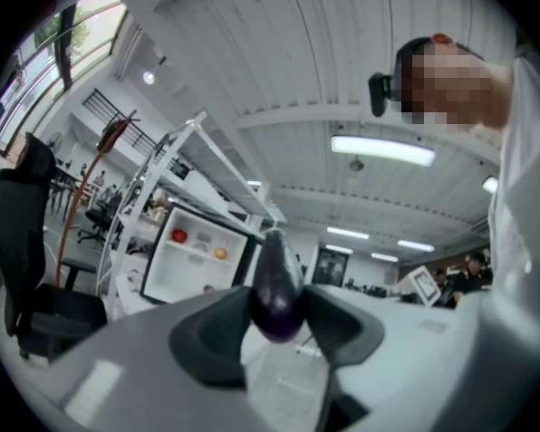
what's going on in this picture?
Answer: a gripper is holding a dark purple eggplant in a big white room, with a person at the right, a black chair at the left and a bin with a couple of items behind.
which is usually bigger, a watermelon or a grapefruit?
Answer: a watermelon
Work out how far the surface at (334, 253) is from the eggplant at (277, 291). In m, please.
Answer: 6.45 metres
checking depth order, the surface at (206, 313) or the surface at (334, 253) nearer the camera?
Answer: The surface at (206, 313)
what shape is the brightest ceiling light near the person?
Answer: a long rectangle
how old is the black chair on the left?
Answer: can't tell the chair's age from a photo.
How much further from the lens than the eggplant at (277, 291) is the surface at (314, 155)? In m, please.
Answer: 1.95 metres
